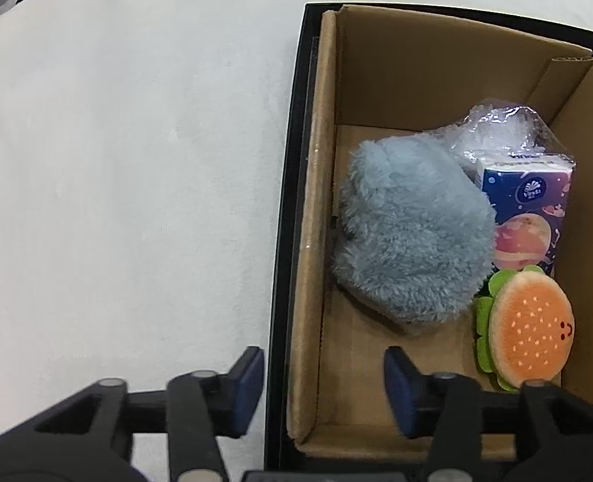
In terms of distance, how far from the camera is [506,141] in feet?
0.621

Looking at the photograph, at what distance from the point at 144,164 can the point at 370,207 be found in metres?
0.179

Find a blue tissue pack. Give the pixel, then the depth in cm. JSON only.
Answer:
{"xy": [525, 211], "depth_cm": 17.8}

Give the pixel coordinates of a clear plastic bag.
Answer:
[502, 125]

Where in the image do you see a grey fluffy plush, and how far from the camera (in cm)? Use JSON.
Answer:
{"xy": [411, 234], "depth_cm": 15.3}

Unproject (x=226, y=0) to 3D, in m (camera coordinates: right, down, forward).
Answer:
(-0.066, -0.216, 0.339)

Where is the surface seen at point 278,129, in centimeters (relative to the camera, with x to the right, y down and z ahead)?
(-1.2, -7.3, 27.4)

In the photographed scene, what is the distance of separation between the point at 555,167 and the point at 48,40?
0.462 metres

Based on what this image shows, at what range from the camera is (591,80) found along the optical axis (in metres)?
0.169

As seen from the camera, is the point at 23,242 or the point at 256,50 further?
the point at 256,50

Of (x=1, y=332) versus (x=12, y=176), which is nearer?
(x=1, y=332)

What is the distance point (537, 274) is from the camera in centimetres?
17.6

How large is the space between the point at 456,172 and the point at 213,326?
0.482ft

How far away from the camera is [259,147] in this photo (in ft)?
0.883

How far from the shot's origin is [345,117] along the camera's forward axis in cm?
24.5

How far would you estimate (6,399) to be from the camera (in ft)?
0.726

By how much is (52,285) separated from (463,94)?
27.6 cm

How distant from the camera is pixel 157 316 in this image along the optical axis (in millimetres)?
232

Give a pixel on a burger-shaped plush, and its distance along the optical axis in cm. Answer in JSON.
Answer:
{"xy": [531, 331], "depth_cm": 16.5}

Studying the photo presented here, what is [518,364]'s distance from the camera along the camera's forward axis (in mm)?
164

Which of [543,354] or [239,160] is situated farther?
[239,160]
